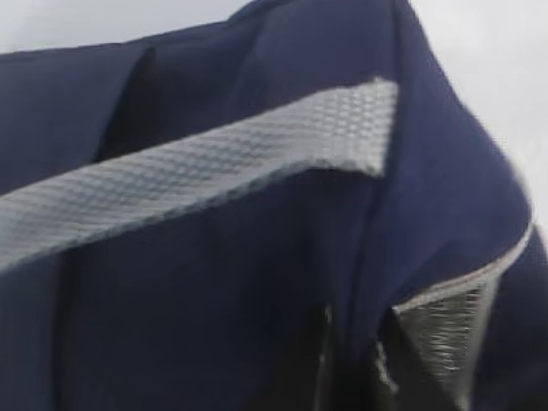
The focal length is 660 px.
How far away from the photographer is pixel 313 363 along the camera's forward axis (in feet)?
0.31

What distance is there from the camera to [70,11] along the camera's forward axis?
375 millimetres

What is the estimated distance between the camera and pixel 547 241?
523 mm

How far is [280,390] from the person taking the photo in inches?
3.47

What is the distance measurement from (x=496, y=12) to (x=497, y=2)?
1.2cm

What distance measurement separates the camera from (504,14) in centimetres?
56.8

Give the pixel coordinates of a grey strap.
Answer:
[161,180]

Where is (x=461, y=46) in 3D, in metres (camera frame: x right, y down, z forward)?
(0.154, -0.131, 0.529)

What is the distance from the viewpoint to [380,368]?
3.64 inches

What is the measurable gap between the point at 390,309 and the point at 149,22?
32.5 centimetres

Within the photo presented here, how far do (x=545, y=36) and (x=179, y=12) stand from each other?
0.36 metres

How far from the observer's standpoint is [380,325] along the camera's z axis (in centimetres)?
10.5

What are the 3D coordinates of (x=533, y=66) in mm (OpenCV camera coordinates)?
(232, -124, 571)

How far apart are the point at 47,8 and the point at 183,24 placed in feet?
0.25

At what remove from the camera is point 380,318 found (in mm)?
107
